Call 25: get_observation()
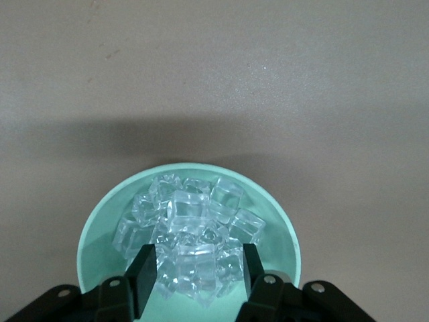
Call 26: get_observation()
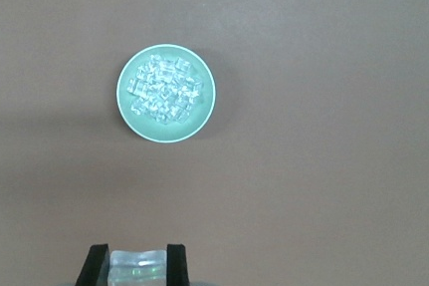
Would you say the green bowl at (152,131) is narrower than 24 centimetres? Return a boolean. True
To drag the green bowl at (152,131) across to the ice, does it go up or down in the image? Down.
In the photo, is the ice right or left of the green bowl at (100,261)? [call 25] Right.
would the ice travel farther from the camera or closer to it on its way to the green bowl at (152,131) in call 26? Farther.
